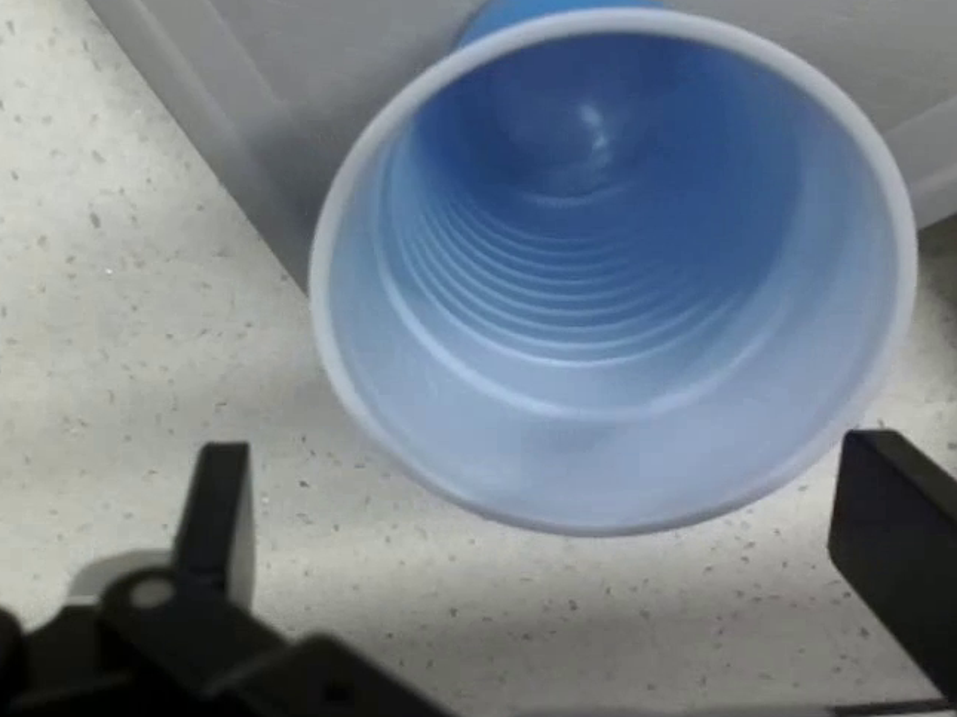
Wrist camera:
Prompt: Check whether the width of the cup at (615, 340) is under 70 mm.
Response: no

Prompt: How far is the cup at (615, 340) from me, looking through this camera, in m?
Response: 0.233 m

